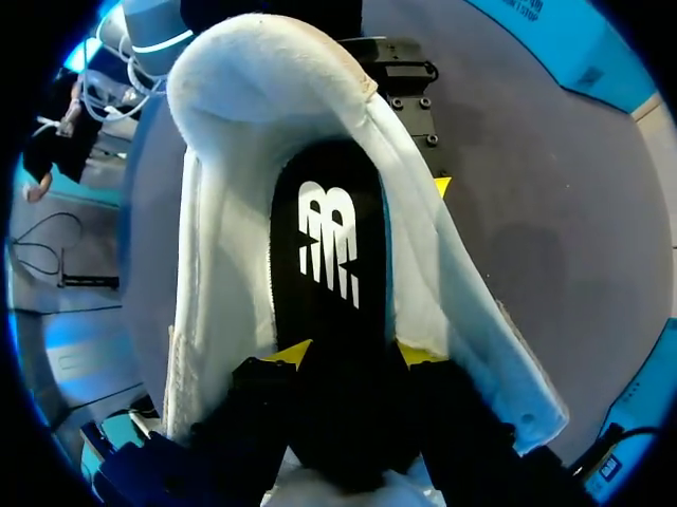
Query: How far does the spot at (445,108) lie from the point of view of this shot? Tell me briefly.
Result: Approximately 0.128 m.
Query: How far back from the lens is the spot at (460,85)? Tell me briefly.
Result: Its depth is about 0.126 m.
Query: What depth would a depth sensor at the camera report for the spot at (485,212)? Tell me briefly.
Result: Looks like 0.123 m.
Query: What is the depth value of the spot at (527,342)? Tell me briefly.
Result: It's 0.112 m away.
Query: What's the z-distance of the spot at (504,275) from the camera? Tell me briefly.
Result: 0.120 m.
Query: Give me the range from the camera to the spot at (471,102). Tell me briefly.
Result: I'd say 0.124 m.
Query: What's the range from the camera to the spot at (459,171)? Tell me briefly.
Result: Its depth is about 0.126 m.
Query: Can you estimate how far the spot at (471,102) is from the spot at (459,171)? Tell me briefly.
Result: Estimated: 0.070 m.
